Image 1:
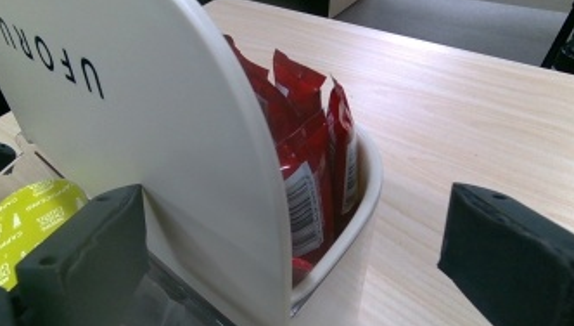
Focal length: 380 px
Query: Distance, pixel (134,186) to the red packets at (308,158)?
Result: Close to 0.05 m.
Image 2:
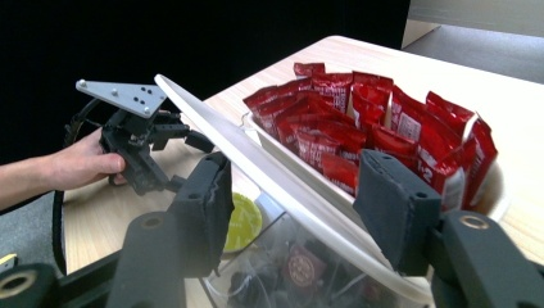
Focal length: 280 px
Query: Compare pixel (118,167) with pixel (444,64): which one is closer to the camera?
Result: Pixel (118,167) is closer.
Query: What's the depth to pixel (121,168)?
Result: Approximately 0.31 m.
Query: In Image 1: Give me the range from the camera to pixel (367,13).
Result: About 2.00 m.
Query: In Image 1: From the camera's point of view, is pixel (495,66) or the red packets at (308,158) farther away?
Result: The farther one is pixel (495,66).
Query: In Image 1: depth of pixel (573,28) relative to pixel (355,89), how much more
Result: The gap is 0.50 m.
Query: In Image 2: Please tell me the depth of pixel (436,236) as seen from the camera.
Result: It's roughly 0.07 m from the lens.
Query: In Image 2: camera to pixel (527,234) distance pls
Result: It's about 0.23 m away.
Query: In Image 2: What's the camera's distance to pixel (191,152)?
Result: Roughly 0.43 m.
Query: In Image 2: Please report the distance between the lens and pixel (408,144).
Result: The camera is 0.13 m from pixel (408,144).
